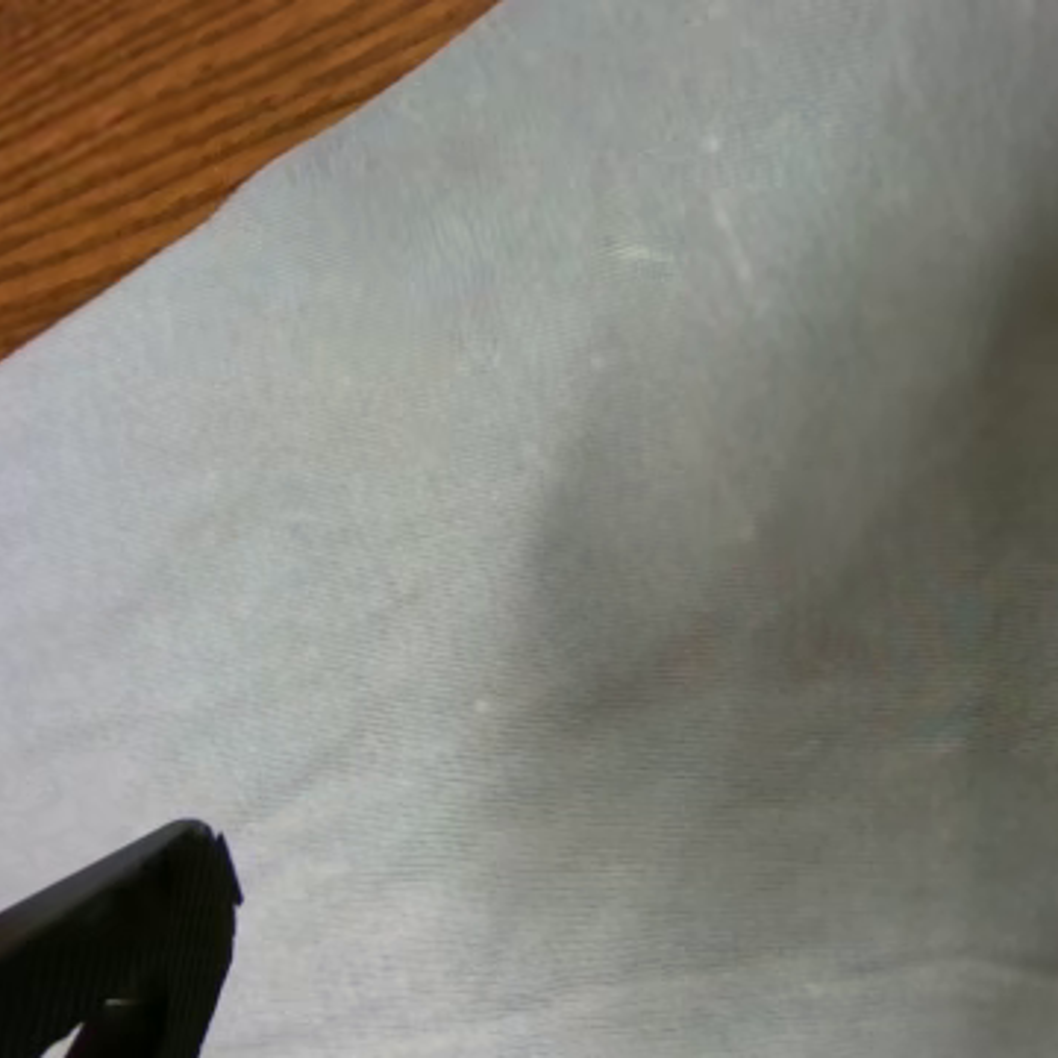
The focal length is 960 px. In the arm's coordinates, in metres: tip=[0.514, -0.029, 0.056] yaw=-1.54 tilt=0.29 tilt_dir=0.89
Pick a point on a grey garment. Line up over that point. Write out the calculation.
Grey garment: at (733, 509)
Where the gripper would land: (760, 660)
Offset right in the image ≈ -0.005 m
Offset up in the image ≈ 0.024 m
Image right, in the arm's axes = (cos(yaw), sin(yaw)) = (cos(-1.54), sin(-1.54)) = (0.031, -1.000)
Image up, in the arm's axes = (-sin(yaw), cos(yaw)) = (1.000, 0.031)
Move = offset right · image right + offset up · image up = -0.005 · (0.031, -1.000) + 0.024 · (1.000, 0.031) = (0.024, 0.006) m
New position = tip + move = (0.514, -0.029) + (0.024, 0.006) = (0.538, -0.023) m
Distance to move = √(0.024² + 0.006²) = 0.025 m
Lined up to begin with (within 0.02 m)? 0.025 ≥ 0.02, so no
